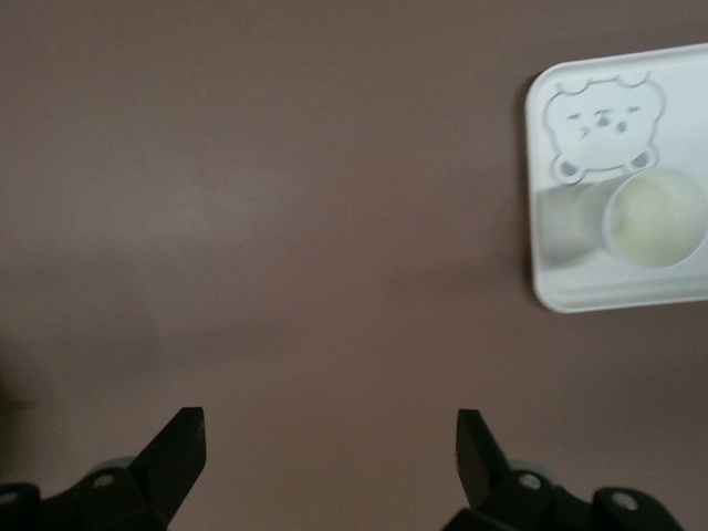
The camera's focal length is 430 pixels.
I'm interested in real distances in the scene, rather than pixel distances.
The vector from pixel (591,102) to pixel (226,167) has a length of 33.6 cm.
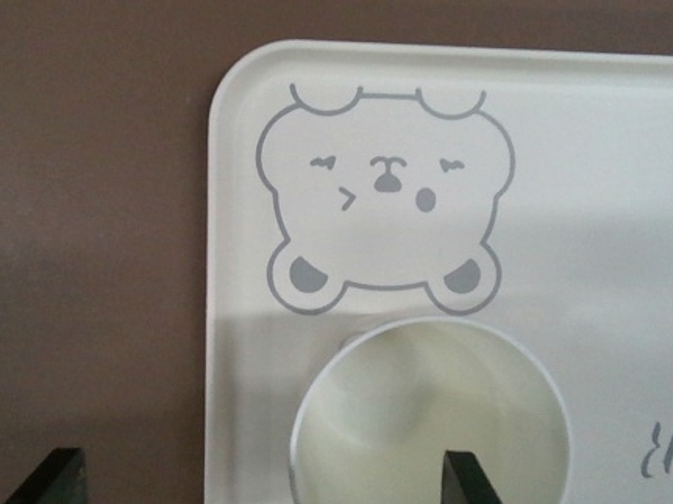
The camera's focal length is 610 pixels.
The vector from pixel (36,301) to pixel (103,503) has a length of 8.4 cm.
